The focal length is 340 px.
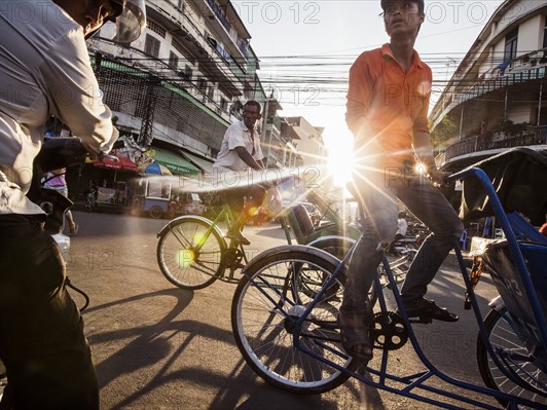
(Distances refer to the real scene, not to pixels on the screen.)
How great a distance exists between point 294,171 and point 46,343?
123 inches

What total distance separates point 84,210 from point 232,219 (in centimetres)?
1502

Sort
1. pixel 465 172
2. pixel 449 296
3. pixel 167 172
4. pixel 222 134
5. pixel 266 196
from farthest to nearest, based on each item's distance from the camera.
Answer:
1. pixel 222 134
2. pixel 167 172
3. pixel 449 296
4. pixel 266 196
5. pixel 465 172

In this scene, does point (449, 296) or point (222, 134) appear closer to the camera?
point (449, 296)

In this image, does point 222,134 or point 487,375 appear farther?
point 222,134

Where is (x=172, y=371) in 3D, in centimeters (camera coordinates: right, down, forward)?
(-63, 104, 216)

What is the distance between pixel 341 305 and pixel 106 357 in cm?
155

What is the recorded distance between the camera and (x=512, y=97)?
2162 cm

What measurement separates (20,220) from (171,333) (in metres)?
2.07

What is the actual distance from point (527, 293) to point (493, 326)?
27.2 inches

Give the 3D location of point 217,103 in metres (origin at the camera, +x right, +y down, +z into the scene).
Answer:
(-5.42, -9.86, 33.51)

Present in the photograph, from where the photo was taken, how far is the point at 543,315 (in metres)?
1.52

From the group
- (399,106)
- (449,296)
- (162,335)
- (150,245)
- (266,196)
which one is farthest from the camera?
(150,245)

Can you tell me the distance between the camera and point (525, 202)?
164cm

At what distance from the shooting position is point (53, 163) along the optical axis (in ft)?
4.72

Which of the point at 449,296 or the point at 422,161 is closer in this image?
the point at 422,161

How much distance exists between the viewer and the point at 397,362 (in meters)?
2.62

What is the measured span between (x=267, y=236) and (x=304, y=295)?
8985 millimetres

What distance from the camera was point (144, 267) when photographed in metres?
4.85

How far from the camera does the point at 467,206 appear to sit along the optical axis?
6.30 ft

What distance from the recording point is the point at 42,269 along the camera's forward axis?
35.8 inches

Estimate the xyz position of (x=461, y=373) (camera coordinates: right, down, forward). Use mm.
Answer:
(1376, 1236, 2505)

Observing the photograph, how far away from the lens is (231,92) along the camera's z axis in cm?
3693
